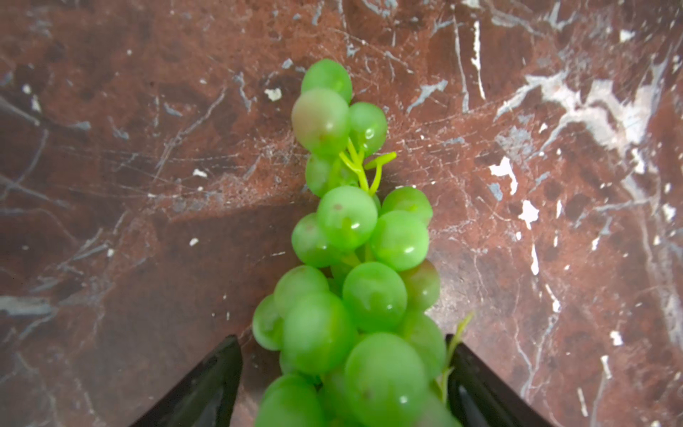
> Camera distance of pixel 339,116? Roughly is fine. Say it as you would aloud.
Seven centimetres.
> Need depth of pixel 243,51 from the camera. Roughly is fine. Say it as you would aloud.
Ten centimetres.
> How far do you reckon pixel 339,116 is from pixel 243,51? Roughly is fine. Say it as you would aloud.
Six centimetres.
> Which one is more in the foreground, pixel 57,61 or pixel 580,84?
Pixel 57,61.
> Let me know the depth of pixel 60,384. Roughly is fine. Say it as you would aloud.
Nine centimetres.
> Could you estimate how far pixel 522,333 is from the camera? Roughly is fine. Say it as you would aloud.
Twelve centimetres.
